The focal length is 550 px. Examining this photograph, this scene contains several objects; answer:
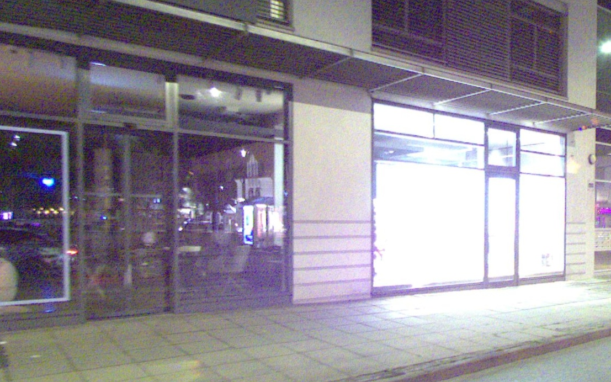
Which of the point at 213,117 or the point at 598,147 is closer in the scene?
the point at 213,117

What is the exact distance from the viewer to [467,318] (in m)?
7.80

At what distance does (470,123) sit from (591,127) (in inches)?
168

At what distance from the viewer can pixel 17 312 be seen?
8.34 meters

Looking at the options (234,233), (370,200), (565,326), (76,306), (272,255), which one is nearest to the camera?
(565,326)

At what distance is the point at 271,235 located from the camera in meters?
11.8

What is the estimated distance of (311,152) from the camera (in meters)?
9.23

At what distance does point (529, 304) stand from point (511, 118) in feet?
15.2

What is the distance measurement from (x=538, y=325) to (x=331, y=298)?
3.51 meters

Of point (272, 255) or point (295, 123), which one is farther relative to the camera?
point (272, 255)

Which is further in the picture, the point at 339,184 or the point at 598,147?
the point at 598,147

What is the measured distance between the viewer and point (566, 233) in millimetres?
12757

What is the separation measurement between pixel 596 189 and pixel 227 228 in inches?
447

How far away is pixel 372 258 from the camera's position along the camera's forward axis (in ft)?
32.0

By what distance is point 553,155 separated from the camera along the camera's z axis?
14.3 m

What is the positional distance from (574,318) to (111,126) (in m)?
7.12

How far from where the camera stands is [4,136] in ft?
52.3

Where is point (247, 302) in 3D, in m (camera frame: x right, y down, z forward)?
(-0.88, 1.66, 8.56)

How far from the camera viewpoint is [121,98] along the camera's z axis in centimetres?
1078

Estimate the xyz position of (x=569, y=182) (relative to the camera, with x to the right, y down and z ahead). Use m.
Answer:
(6.56, -0.24, 12.93)

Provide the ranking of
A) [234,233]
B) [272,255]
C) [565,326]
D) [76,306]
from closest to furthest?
1. [565,326]
2. [76,306]
3. [272,255]
4. [234,233]

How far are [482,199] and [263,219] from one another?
4.62 meters

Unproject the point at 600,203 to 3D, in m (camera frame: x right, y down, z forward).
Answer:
(9.22, 0.35, 16.11)
